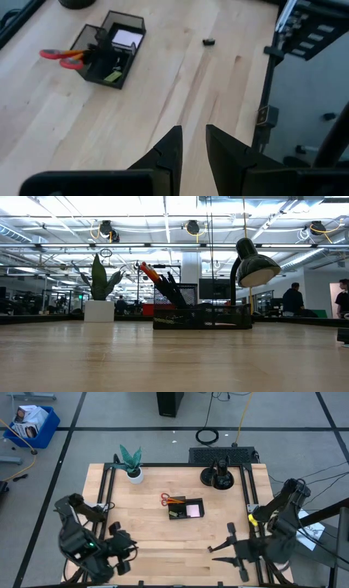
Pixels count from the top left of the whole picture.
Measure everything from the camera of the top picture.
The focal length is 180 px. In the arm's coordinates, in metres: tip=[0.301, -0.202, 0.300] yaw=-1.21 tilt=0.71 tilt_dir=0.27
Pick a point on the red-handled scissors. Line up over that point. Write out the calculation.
Red-handled scissors: at (62, 54)
Spot straight below the gripper: (169, 155)
Gap right in the image ≈ -0.218 m
Gap up in the image ≈ 0.179 m
Image right, in the arm's axes = (cos(yaw), sin(yaw)) = (cos(-1.21), sin(-1.21)) = (0.353, -0.936)
Image up, in the arm's axes = (-sin(yaw), cos(yaw)) = (0.936, 0.353)
Move = gap right * image right + gap up * image up = -0.218 * (0.353, -0.936) + 0.179 * (0.936, 0.353) = (0.091, 0.267) m
Goal = tip + move = (0.301, -0.202) + (0.091, 0.267) = (0.392, 0.065) m
Length of the move = sqrt(0.091^2 + 0.267^2) = 0.282 m
Lined up before moving (within 0.02 m)? 0.282 >= 0.02, so no
